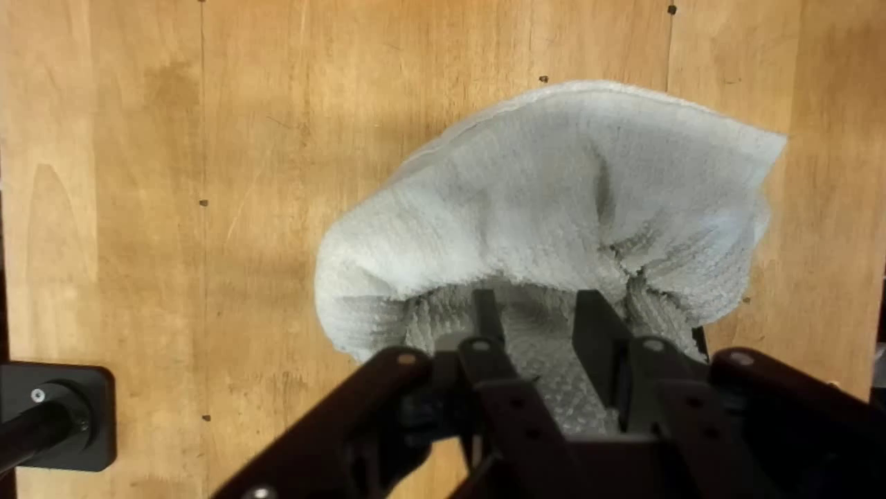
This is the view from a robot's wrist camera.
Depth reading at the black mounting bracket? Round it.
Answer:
35 cm
